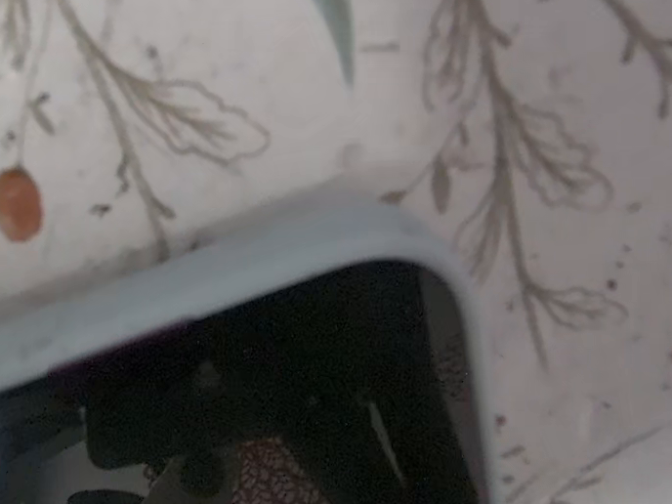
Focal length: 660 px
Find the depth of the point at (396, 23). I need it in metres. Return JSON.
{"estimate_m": 0.070}
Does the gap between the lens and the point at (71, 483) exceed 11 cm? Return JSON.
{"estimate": false}
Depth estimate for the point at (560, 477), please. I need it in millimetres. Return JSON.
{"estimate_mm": 105}
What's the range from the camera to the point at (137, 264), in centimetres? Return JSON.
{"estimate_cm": 7.2}
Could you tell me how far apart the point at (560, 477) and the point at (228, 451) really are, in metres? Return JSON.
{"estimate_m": 0.052}
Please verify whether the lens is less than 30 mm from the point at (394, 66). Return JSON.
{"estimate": false}
